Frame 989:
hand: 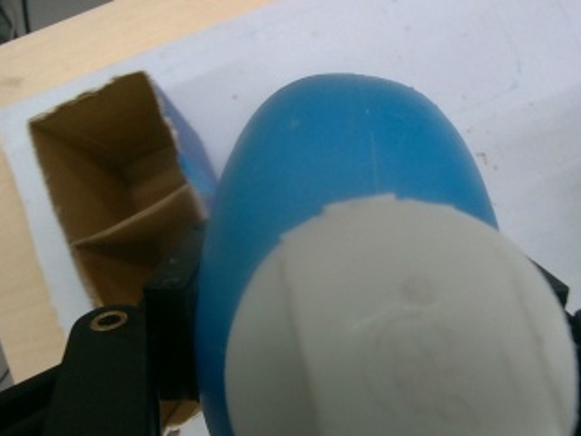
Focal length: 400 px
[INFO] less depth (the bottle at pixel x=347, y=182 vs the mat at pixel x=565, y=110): The bottle.
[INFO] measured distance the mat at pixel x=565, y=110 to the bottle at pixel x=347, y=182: 497 mm.
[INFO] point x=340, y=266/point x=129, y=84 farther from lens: Point x=129, y=84.
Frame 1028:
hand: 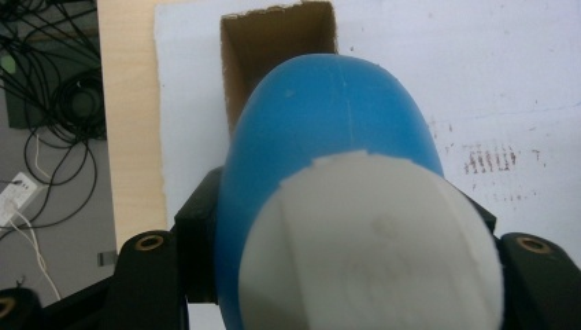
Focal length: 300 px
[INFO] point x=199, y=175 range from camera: 417 mm.
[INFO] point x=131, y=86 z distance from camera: 432 mm.
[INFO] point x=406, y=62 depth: 416 mm.
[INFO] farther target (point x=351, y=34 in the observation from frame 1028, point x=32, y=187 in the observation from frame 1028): Point x=32, y=187 in the observation from frame 1028.
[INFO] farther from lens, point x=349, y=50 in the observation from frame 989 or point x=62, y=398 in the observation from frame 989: Point x=349, y=50 in the observation from frame 989.
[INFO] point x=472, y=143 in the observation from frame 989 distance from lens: 449 mm.
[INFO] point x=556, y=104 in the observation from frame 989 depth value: 449 mm.
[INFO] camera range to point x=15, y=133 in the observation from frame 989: 474 mm.
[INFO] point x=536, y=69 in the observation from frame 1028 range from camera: 413 mm.
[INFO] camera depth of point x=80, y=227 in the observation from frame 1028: 1085 mm.
